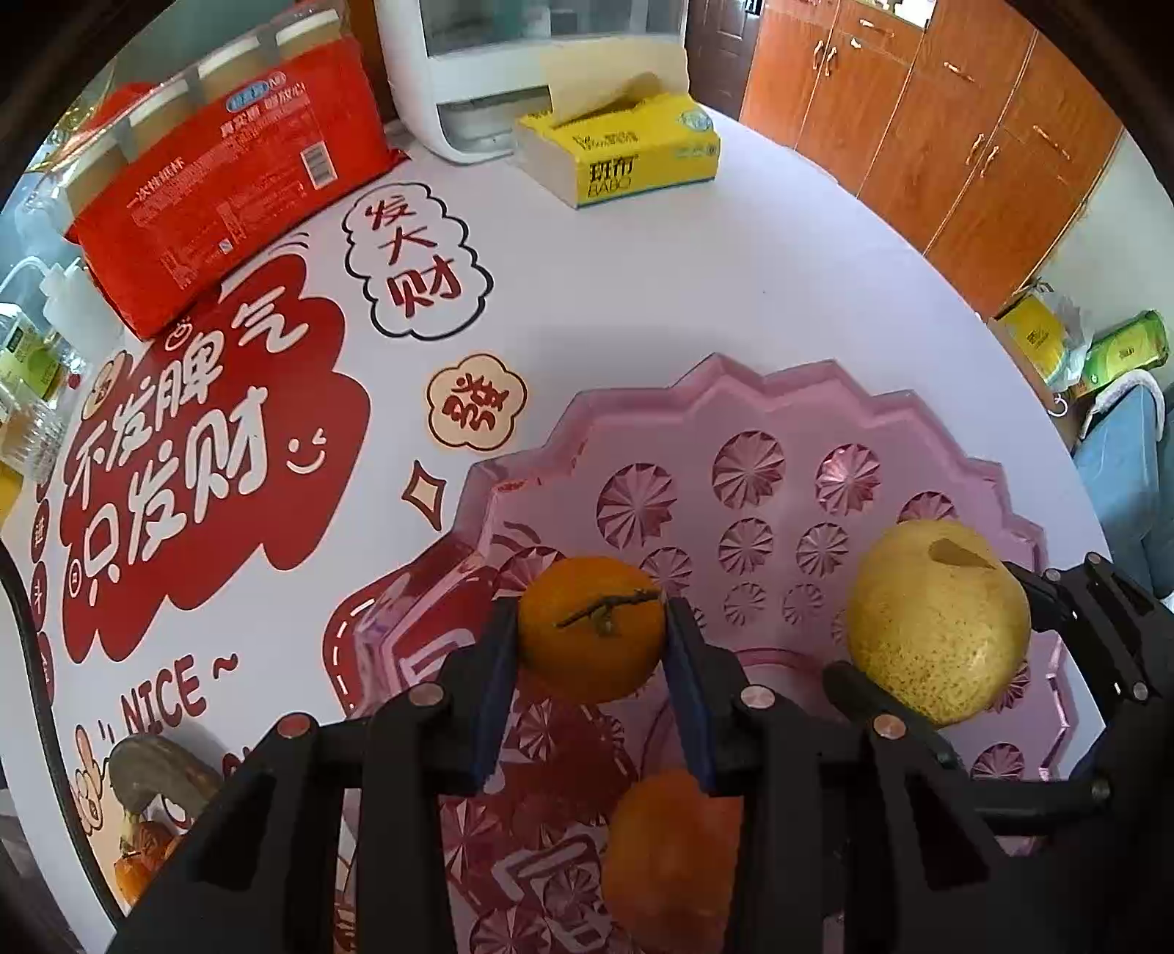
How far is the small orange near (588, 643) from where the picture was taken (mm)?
Roughly 97 mm from the viewpoint.
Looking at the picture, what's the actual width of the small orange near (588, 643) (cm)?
Approximately 3.4 cm.
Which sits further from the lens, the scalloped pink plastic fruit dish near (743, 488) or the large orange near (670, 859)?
The more distant is the scalloped pink plastic fruit dish.
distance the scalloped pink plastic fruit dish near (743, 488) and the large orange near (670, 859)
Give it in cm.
Looks like 12.4 cm.
